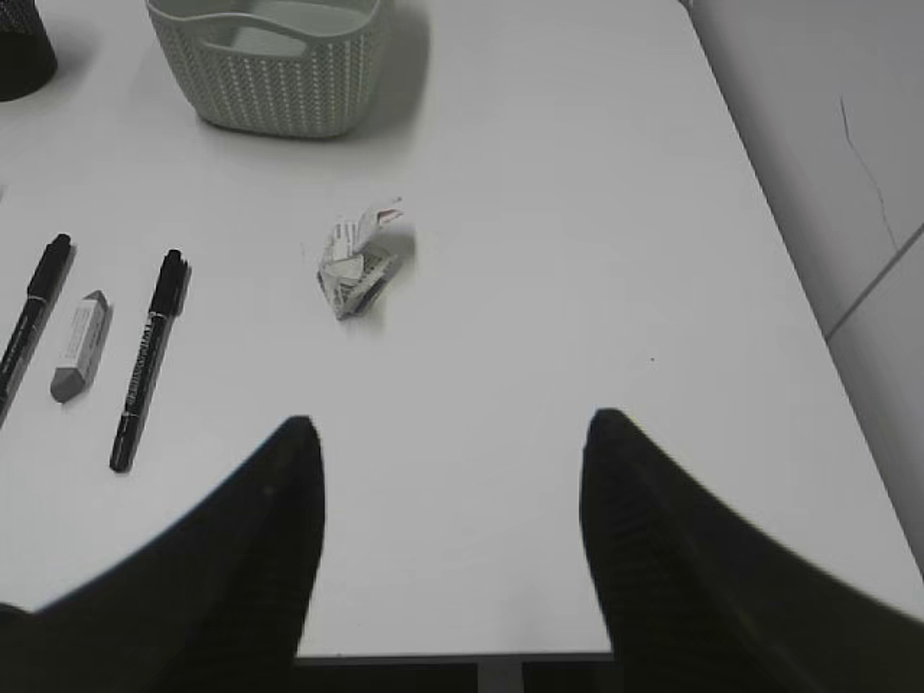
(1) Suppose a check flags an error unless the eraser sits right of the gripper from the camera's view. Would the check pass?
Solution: no
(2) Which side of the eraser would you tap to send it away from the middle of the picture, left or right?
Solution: right
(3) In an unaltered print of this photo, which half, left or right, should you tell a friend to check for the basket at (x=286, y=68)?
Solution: left
